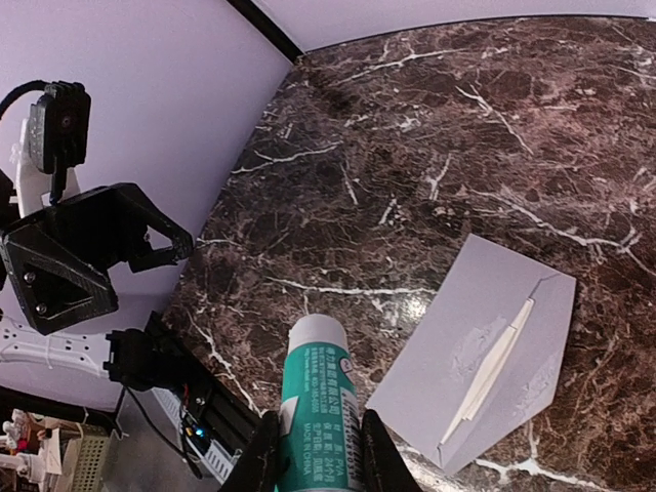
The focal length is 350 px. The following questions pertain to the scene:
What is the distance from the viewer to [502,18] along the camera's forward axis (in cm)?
44.0

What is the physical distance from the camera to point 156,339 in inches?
25.79

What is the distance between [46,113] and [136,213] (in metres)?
0.091

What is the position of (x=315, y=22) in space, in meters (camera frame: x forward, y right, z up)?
(0.687, -0.008, 0.509)

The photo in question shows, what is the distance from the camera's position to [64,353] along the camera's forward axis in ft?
1.346

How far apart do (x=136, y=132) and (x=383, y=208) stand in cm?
50.7

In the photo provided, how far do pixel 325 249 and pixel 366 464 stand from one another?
41.2cm

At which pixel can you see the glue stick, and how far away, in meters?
(320, 400), 0.087 meters

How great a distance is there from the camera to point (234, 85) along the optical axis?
2.427 feet

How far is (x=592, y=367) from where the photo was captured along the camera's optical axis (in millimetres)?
231

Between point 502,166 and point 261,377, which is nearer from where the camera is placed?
point 502,166

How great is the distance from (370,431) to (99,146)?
691 mm

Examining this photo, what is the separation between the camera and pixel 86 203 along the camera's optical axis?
0.632 ft

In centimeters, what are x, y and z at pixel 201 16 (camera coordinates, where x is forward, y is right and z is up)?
(64.8, -26.5, 51.9)

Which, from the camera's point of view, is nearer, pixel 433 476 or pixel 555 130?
pixel 433 476

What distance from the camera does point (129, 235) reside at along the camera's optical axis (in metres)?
0.219

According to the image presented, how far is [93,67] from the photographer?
51.6 centimetres

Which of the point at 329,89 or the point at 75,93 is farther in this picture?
the point at 329,89
